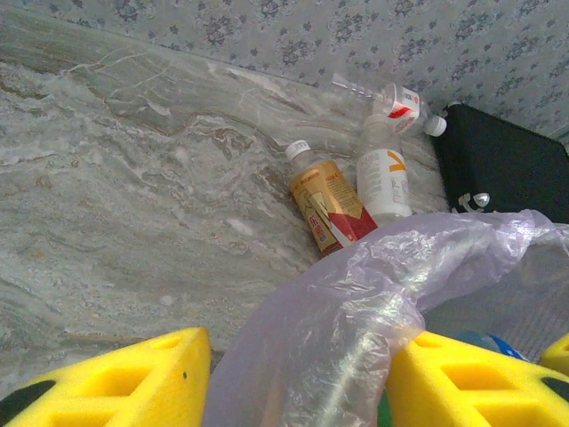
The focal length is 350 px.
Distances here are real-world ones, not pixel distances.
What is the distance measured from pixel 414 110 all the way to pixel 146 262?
446mm

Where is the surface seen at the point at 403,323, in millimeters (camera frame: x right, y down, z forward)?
(27, 26, 83)

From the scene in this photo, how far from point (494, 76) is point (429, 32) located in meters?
0.18

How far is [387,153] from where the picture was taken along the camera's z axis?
0.46 m

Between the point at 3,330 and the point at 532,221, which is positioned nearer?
the point at 532,221

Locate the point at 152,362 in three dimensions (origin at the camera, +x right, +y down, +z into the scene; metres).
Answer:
(-0.028, 0.030, 0.070)

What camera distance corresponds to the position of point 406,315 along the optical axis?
85mm

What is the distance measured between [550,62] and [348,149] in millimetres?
400

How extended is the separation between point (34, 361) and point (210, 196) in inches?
8.70

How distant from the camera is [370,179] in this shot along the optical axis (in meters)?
0.45

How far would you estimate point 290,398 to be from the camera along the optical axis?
7.8 cm

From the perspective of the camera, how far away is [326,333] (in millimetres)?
83

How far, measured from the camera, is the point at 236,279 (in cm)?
37.5

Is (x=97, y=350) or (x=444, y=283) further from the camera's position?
(x=97, y=350)

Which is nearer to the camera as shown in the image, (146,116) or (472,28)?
(146,116)

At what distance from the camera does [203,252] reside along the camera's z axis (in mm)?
373

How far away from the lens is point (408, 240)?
0.11 meters
